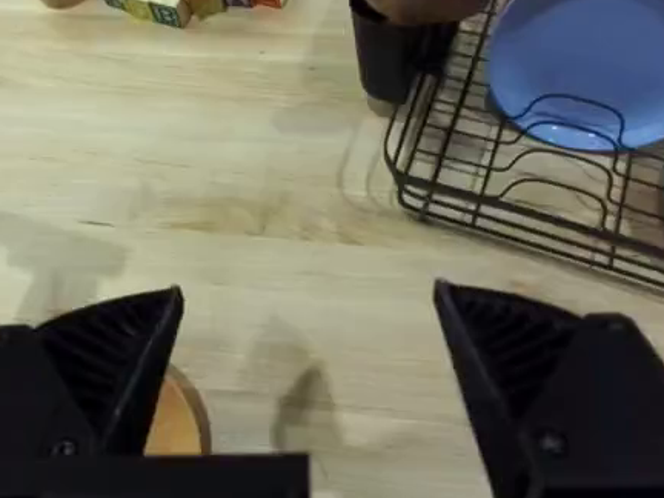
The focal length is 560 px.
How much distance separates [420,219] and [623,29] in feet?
0.681

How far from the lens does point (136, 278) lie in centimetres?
47.3

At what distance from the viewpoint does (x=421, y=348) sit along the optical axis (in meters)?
0.454

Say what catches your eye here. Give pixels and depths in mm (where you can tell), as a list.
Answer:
- black wire rack (495,206)
- black cup (400,37): 413 mm
- blue plate (615,53): 449 mm

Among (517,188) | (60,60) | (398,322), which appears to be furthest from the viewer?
(60,60)

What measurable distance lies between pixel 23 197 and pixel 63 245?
65 mm

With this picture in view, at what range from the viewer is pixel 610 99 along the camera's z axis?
0.477 meters

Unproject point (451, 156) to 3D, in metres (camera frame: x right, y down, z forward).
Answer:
(0.106, -0.083, 0.509)

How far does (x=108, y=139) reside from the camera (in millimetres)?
520

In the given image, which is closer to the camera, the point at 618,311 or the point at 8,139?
the point at 618,311

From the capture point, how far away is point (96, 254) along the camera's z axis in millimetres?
481

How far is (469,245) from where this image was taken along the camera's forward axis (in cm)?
48.3

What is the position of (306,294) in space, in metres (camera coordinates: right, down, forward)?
(-0.022, 0.038, 0.468)

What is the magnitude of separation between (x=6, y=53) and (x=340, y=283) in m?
0.418

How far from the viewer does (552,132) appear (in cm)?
50.6

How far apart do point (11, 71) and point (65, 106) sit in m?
0.077

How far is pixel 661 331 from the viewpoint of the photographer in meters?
0.458

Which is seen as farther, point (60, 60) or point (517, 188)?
point (60, 60)
